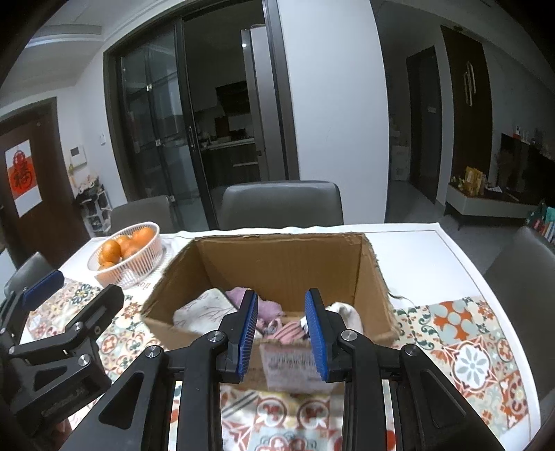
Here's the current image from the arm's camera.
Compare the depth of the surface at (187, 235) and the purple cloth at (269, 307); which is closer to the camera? purple cloth at (269, 307)
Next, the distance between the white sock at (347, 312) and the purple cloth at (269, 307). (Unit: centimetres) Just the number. 11.6
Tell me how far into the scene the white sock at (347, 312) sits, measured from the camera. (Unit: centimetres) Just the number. 20.7
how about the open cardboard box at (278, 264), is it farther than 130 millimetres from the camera yes
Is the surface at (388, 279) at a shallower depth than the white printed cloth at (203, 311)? no
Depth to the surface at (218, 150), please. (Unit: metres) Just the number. 3.142
